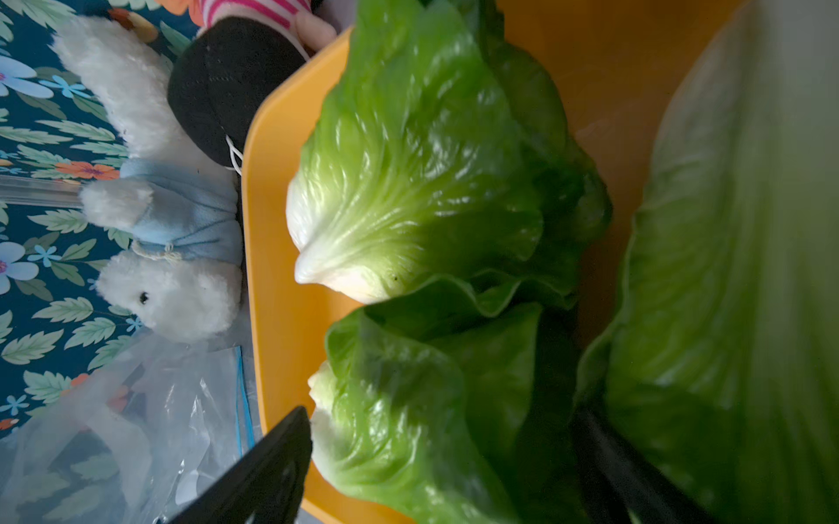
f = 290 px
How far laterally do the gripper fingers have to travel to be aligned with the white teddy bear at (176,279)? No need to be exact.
Left: 26 cm.

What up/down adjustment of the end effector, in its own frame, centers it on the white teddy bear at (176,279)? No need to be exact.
Down: 6 cm.

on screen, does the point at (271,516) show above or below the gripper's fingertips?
Below.

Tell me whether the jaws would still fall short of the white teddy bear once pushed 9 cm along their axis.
Yes.

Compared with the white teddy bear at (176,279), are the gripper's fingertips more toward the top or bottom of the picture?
Bottom.

